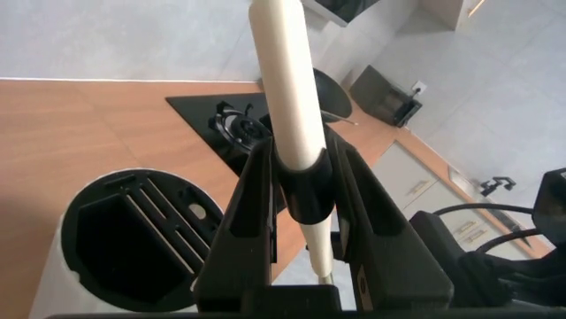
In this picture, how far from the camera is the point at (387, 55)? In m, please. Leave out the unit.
2.15
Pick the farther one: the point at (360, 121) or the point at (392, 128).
point at (392, 128)
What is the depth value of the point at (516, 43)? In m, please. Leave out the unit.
1.77
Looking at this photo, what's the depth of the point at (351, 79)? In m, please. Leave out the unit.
2.08
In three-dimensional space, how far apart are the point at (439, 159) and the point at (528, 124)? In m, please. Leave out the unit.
0.55
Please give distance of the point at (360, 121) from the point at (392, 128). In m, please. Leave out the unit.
0.49
